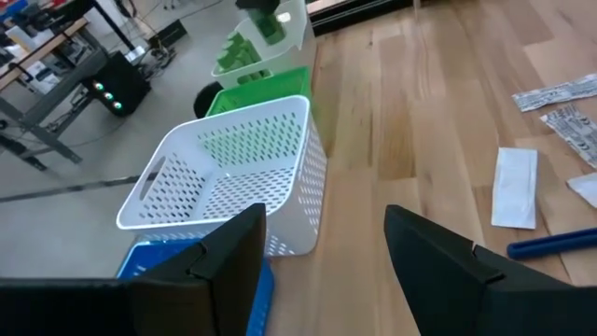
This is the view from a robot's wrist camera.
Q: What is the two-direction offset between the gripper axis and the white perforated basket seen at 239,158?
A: left: 9.1cm, down: 6.4cm
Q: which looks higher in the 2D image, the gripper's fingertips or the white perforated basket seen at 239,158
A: the white perforated basket seen at 239,158
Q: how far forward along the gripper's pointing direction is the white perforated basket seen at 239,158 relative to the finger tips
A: 27.9cm
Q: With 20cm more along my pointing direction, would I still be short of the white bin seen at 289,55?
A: yes
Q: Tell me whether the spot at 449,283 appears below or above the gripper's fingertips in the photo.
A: below
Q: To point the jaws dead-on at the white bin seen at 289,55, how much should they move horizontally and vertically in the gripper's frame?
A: left: 2.6cm, up: 6.2cm
